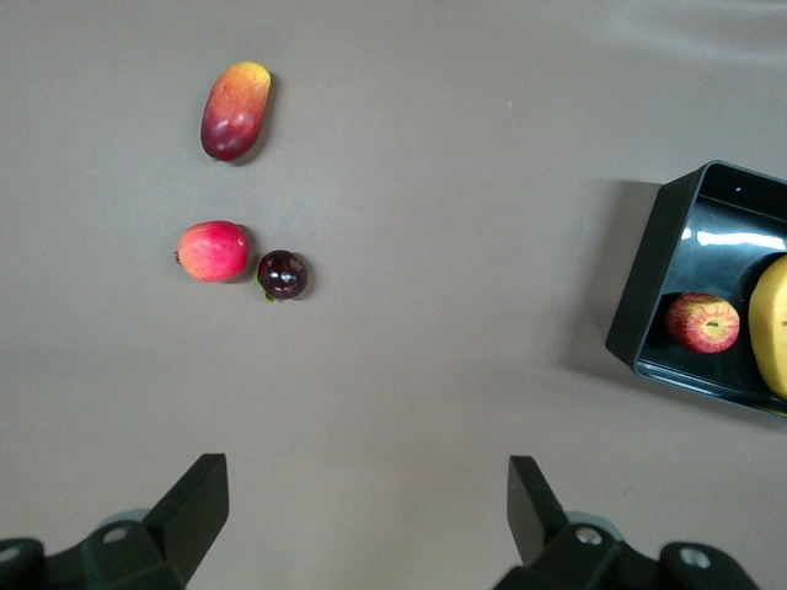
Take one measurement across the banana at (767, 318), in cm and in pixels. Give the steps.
True size ≈ 14.5 cm
Edges: (767, 268), (767, 384)
Apparent size = 384 − 268 = 116 px
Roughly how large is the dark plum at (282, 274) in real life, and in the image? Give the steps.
True size ≈ 6.0 cm
Edges: (259, 286), (304, 263)
Apparent size = √((304 − 259)² + (286 − 263)²) = 51 px
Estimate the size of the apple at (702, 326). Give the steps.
True size ≈ 7.1 cm
Edges: (702, 293), (702, 353)
Apparent size = 353 − 293 = 60 px
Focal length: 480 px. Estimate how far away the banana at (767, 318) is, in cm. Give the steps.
Distance = focal length × true size / apparent size = 480 × 14.5 / 116 = 60.0 cm
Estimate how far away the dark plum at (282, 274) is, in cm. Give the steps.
Distance = focal length × true size / apparent size = 480 × 6.0 / 51 = 56.5 cm
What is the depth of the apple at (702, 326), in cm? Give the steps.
Distance = focal length × true size / apparent size = 480 × 7.1 / 60 = 56.8 cm
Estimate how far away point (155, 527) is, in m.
0.11
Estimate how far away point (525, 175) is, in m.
0.60
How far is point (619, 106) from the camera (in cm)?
58.8
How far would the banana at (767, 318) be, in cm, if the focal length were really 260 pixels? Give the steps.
Distance = focal length × true size / apparent size = 260 × 14.5 / 116 = 32.5 cm
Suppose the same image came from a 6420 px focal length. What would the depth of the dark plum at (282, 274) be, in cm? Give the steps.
Distance = focal length × true size / apparent size = 6420 × 6.0 / 51 = 755.3 cm
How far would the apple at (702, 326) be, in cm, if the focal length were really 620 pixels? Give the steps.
Distance = focal length × true size / apparent size = 620 × 7.1 / 60 = 73.4 cm
